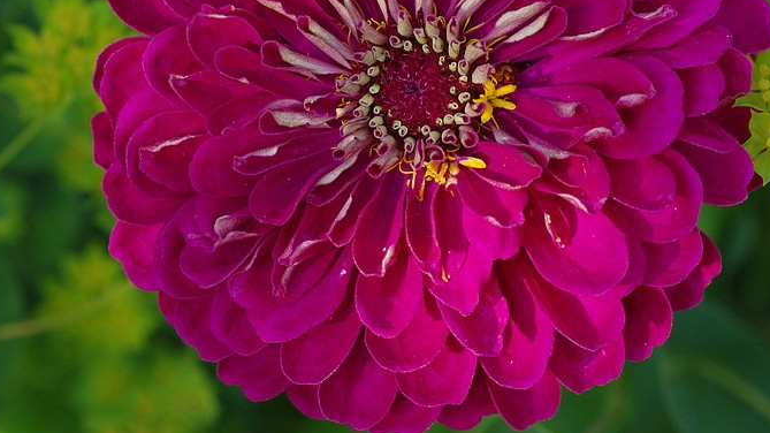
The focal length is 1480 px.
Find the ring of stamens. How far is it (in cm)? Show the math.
Location: (420, 98)
Opposite edges: (337, 156), (487, 47)
Size in pixels = √((487 − 337)² + (156 − 47)²) = 185 px
True size ≈ 2.7 cm
Depth = focal length × true size ÷ size in pixels = 1480 × 2.7 ÷ 185 = 21.6 cm
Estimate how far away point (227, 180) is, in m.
0.204
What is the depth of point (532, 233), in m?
0.205
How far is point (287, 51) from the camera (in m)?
0.207
